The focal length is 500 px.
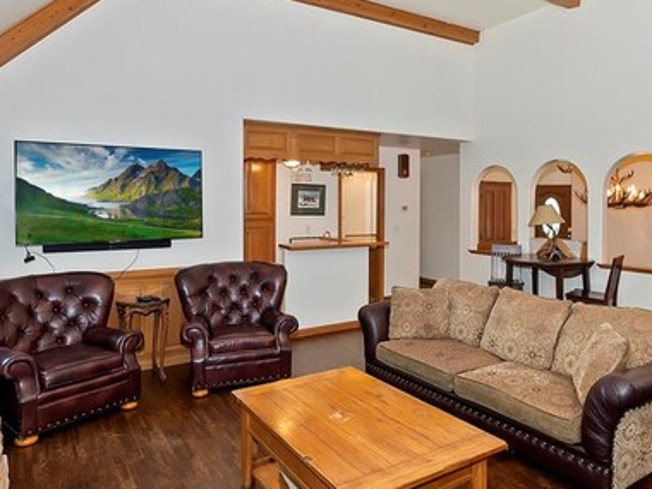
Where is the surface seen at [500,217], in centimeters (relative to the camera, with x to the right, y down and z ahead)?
(319, -51, 888)

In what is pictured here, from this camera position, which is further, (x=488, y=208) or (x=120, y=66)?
(x=488, y=208)

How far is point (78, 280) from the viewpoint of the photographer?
4256 millimetres

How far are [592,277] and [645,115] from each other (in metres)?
1.78

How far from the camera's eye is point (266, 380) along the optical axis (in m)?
4.50

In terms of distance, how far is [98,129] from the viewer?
182 inches

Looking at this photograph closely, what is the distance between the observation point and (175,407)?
162 inches

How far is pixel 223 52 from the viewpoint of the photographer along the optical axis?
5062 mm

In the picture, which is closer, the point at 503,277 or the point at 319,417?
the point at 319,417

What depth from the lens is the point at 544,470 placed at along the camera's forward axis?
9.71 feet

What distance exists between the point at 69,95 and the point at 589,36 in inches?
207

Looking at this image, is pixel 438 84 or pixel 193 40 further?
pixel 438 84

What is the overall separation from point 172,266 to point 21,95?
1938 millimetres

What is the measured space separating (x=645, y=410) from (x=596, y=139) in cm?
345

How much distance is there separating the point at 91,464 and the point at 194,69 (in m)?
3.49

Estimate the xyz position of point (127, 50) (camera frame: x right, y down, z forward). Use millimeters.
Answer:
(-1805, -1793, 4655)

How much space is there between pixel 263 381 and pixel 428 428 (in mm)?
2277

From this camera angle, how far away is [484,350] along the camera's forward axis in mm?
3755

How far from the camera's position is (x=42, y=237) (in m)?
4.42

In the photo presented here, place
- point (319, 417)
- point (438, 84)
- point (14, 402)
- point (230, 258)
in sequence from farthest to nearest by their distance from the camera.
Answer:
point (438, 84) → point (230, 258) → point (14, 402) → point (319, 417)

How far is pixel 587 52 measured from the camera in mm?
5168

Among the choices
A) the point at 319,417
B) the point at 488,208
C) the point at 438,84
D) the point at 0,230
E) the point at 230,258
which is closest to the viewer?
the point at 319,417

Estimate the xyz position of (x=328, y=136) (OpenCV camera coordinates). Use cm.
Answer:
(5, -129, 587)
